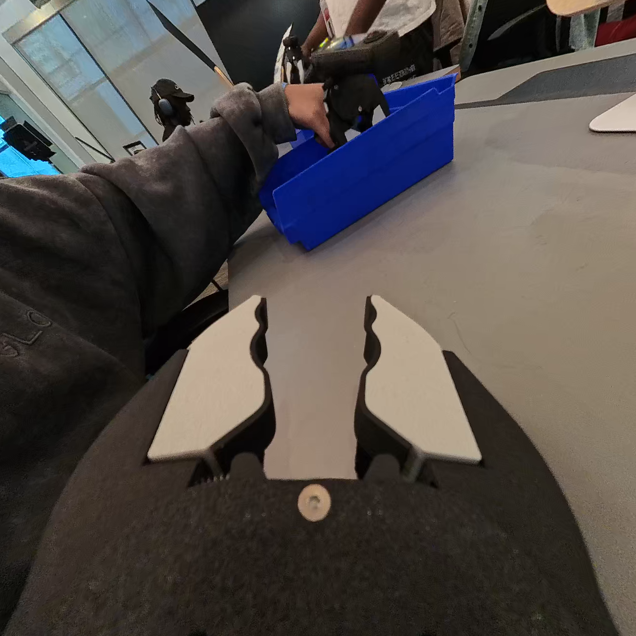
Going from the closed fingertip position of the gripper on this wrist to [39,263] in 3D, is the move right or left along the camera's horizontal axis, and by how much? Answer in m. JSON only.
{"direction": "left", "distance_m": 0.303}

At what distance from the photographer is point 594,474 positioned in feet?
0.405

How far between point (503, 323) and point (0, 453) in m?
0.399

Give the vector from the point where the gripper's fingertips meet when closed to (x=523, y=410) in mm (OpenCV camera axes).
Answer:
(118, 63, 9)

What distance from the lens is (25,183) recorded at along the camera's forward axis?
0.302 metres

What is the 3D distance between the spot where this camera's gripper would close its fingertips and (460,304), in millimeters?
142

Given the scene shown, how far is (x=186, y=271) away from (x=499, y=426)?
18.45 inches

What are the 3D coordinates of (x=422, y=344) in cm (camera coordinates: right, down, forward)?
(3.7, 0.9, 9.4)

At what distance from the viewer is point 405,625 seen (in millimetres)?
37

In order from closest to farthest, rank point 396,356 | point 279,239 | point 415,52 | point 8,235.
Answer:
point 396,356, point 8,235, point 279,239, point 415,52

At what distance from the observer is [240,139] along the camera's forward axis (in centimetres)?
39.8

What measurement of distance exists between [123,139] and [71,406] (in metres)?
5.389

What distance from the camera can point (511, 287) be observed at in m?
0.211

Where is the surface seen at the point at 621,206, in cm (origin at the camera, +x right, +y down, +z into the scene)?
(24.6, -9.0, 21.7)

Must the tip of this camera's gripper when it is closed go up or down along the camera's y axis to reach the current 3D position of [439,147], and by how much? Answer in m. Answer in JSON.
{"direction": "up", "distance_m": 0.238}

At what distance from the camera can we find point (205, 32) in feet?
11.557

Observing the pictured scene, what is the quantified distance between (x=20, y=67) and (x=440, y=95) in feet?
18.304

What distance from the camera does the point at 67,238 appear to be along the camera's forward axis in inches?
11.96

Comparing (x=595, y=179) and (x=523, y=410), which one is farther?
(x=595, y=179)

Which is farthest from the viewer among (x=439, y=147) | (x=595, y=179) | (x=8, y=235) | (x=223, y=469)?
(x=439, y=147)

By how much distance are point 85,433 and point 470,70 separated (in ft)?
7.009

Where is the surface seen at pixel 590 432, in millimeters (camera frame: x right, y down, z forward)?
(137, 57, 134)

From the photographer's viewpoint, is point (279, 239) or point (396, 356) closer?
point (396, 356)

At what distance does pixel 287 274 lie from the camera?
0.396 meters

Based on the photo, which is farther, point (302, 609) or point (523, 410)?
point (523, 410)

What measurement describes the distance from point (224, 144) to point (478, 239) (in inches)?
14.87

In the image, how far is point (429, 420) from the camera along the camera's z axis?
6.9 centimetres
